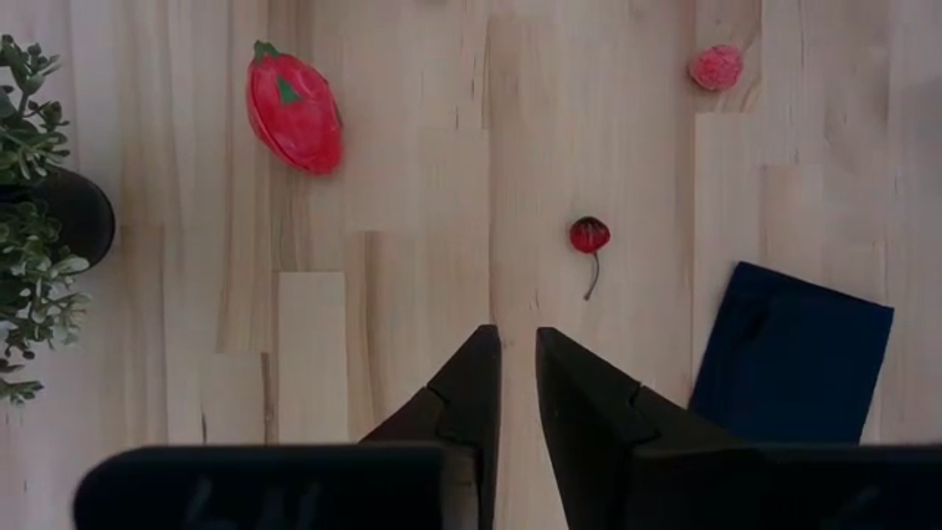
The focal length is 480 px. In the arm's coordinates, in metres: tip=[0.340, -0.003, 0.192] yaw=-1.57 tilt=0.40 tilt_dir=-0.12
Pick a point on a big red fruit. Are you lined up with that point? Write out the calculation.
Big red fruit: at (296, 109)
Spot straight below the gripper: (475, 312)
Gap right in the picture ≈ -0.100 m
Gap up in the picture ≈ 0.112 m
Picture right, in the arm's axes = (cos(yaw), sin(yaw)) = (cos(-1.57), sin(-1.57)) = (0.001, -1.000)
Picture up, in the arm's axes = (-sin(yaw), cos(yaw)) = (1.000, 0.001)
Move = gap right × picture right + gap up × picture up = -0.100 × (0.001, -1.000) + 0.112 × (1.000, 0.001) = (0.112, 0.100) m
Goal = tip + move = (0.340, -0.003) + (0.112, 0.100) = (0.452, 0.097) m
Length of the move = √(0.112² + 0.100²) = 0.150 m
Lined up (within 0.02 m)? 0.150 ≥ 0.02, so no
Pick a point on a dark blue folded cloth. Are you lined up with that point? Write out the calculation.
Dark blue folded cloth: at (794, 354)
Spot straight below the gripper: (475, 312)
Gap right in the picture ≈ 0.211 m
Gap up in the picture ≈ -0.028 m
Picture right, in the arm's axes = (cos(yaw), sin(yaw)) = (cos(-1.57), sin(-1.57)) = (0.001, -1.000)
Picture up, in the arm's axes = (-sin(yaw), cos(yaw)) = (1.000, 0.001)
Move = gap right × picture right + gap up × picture up = 0.211 × (0.001, -1.000) + (-0.028) × (1.000, 0.001) = (-0.028, -0.211) m
Goal = tip + move = (0.340, -0.003) + (-0.028, -0.211) = (0.312, -0.214) m
Length of the move = √((-0.028)² + (-0.211)²) = 0.213 m
Lined up (within 0.02 m)? 0.213 ≥ 0.02, so no
